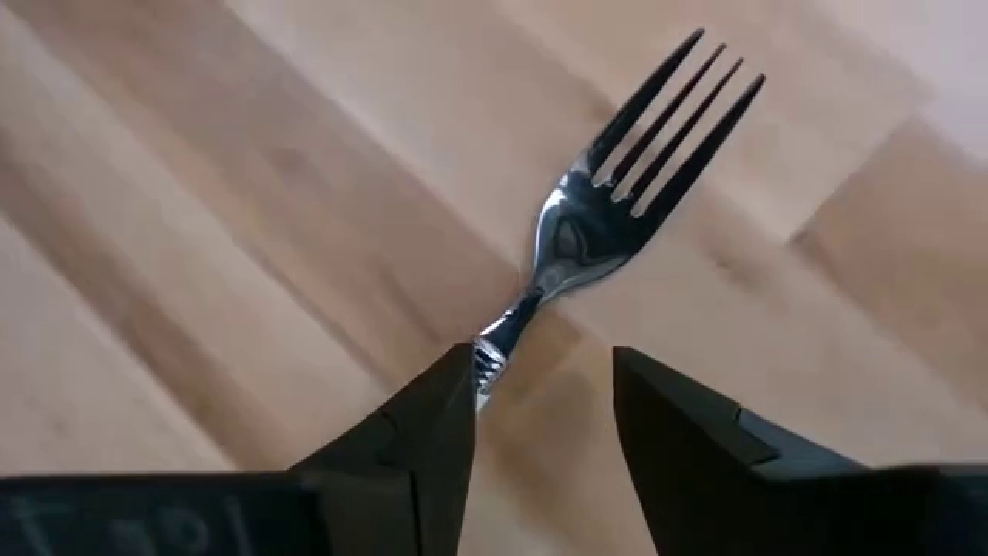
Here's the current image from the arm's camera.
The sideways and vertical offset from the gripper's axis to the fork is 0.9 centimetres right and 2.6 centimetres up.
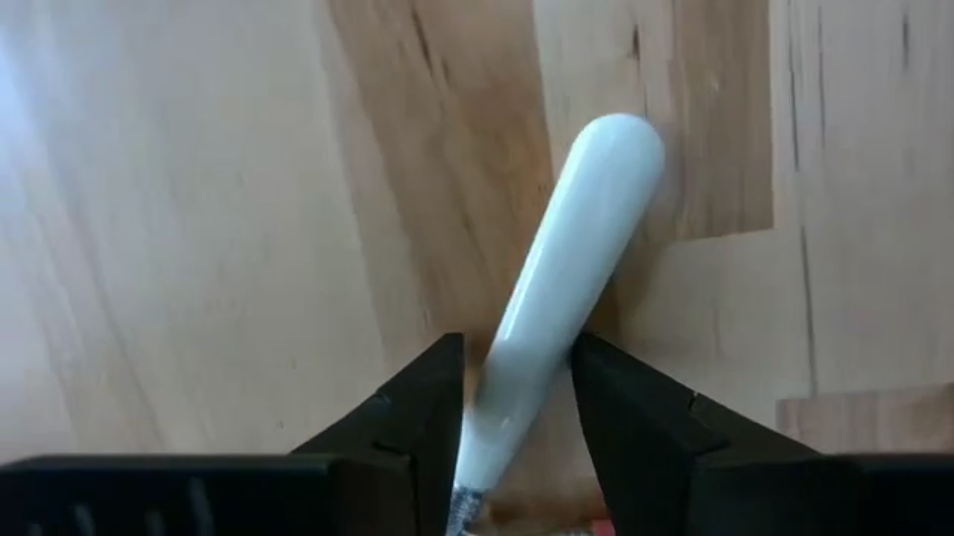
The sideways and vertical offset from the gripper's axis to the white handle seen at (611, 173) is 1.6 centimetres right and 4.1 centimetres up.
